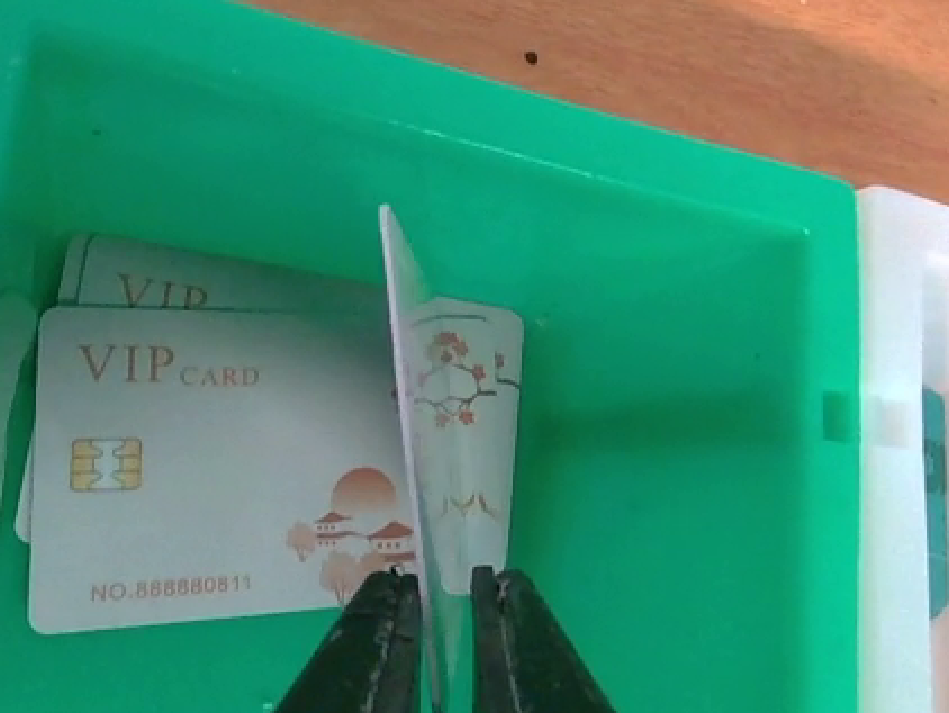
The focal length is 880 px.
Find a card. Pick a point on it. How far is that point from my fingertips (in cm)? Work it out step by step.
Where the fingertips would meet: pixel (448, 620), depth ≈ 9.5 cm
Card: pixel (221, 450), depth ≈ 15.8 cm
Ahead = object depth − fingertip depth = 15.8 − 9.5 = 6.3 cm
Right of the fingertips ≈ -4.0 cm
Down from the fingertips ≈ -0.8 cm
Total distance = √(ahead² + right² + down²) = √(6.3² + (-4.0)² + (-0.8)²) = 7.5 cm
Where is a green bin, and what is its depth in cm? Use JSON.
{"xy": [82, 95], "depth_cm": 10.1}
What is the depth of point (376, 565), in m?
0.17
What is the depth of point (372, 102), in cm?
10.1
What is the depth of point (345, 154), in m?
0.11
